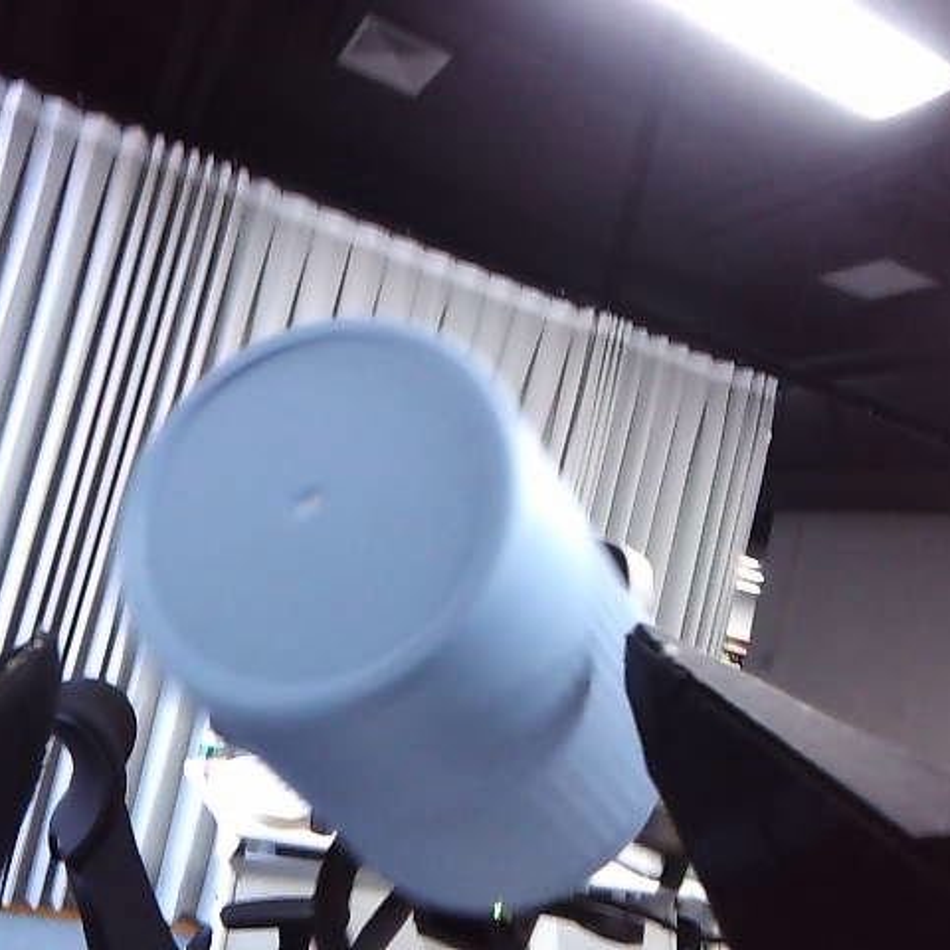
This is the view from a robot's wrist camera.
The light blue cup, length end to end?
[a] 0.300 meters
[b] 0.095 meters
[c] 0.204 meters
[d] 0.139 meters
b
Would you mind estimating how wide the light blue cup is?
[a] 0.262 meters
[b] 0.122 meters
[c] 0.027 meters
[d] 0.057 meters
d
